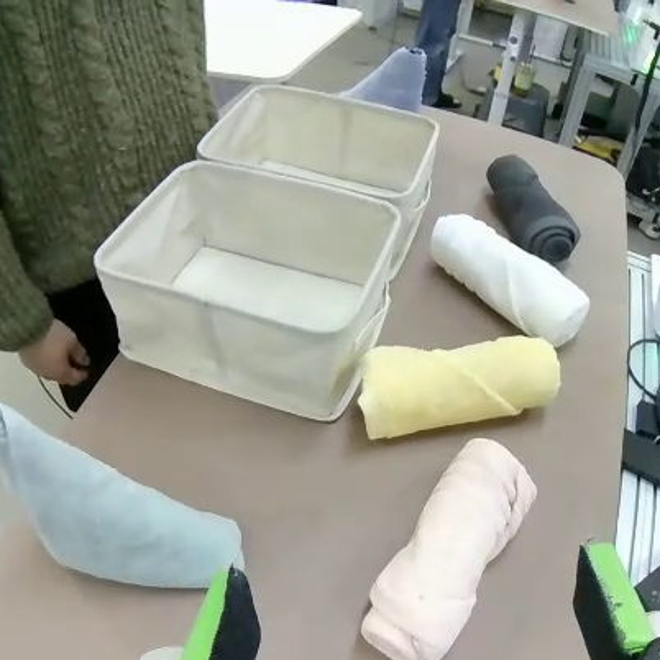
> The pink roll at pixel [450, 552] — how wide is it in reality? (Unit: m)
It's about 0.07 m across.
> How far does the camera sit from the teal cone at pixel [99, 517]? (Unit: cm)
Close to 43 cm.
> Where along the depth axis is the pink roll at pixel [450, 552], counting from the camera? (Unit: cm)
Around 48 cm.
